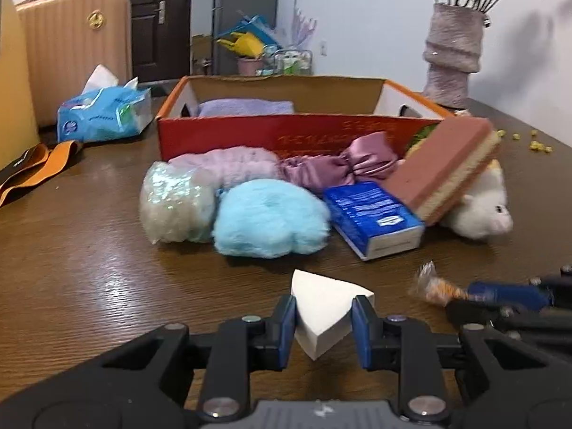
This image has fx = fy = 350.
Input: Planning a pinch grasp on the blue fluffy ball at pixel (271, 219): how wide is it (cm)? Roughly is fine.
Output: 8 centimeters.
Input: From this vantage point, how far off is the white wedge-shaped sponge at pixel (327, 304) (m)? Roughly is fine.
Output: 0.15 meters.
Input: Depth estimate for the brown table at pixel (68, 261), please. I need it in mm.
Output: 218 millimeters.
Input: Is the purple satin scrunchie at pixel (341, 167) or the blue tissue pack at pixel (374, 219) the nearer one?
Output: The blue tissue pack.
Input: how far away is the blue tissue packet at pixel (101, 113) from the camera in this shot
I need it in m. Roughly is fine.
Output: 0.39 meters.
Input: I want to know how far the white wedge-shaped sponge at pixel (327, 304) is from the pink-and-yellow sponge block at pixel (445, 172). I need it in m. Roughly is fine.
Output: 0.16 meters.
